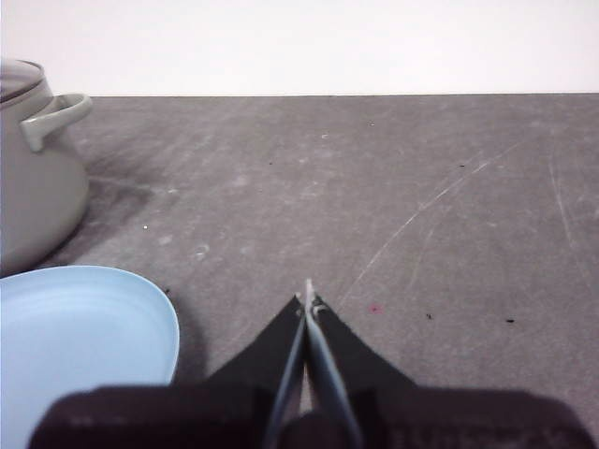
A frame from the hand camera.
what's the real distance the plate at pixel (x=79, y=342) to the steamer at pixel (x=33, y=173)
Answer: Roughly 14.0 cm.
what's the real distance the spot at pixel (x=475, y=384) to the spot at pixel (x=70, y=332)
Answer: Roughly 26.4 cm.
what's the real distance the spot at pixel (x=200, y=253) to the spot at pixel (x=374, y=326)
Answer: Roughly 16.7 cm.
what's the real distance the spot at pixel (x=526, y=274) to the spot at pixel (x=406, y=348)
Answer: Roughly 12.5 cm.
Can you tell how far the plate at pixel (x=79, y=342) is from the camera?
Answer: Roughly 28.1 cm.
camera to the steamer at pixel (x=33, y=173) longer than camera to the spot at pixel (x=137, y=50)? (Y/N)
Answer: N.
